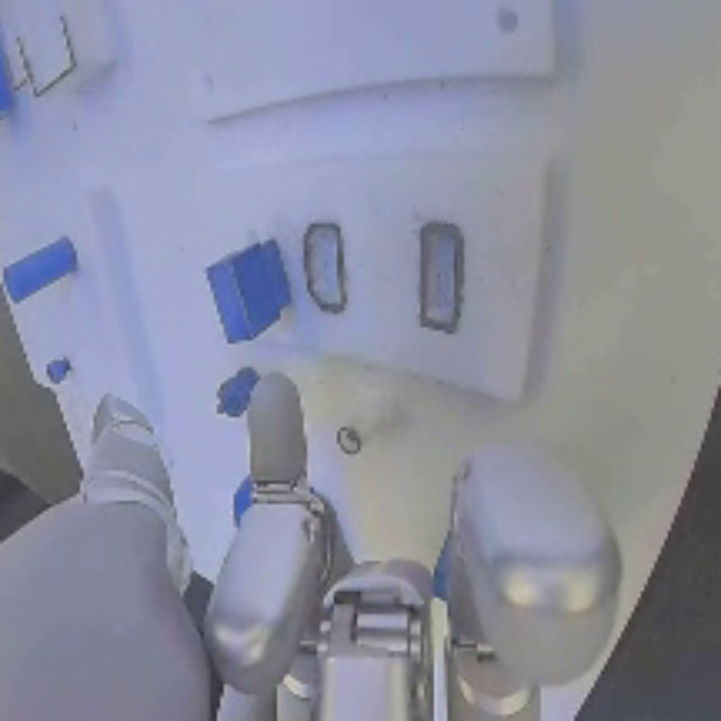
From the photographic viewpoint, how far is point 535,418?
0.446ft

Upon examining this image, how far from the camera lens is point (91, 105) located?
177mm

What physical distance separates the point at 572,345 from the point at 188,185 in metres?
0.138

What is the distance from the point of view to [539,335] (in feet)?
0.420

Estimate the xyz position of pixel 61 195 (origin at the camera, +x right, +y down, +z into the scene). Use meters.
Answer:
(-0.153, -0.083, 0.212)

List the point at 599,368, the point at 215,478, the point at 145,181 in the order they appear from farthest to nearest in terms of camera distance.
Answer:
the point at 215,478, the point at 145,181, the point at 599,368

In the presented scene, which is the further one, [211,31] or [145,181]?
[145,181]

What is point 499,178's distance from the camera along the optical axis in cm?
11.4

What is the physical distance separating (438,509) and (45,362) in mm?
267

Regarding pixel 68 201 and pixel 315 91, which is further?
pixel 68 201

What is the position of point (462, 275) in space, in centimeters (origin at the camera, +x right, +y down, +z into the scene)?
(2.7, -1.9, 12.6)

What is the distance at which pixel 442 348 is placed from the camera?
13.6 cm

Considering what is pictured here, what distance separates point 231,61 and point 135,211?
0.083 metres

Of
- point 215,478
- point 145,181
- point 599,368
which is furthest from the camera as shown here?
point 215,478

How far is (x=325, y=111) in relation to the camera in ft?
0.444

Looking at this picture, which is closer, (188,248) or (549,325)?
(549,325)

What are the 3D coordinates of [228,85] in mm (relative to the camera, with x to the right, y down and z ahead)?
(-37, -72, 138)

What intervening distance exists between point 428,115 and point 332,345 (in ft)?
0.216

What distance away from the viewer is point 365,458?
17.5 centimetres

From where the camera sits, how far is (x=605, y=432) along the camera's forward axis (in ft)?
0.413

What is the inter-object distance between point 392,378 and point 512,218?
0.060 meters

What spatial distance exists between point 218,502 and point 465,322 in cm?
17.2

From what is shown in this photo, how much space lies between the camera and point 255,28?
127 mm
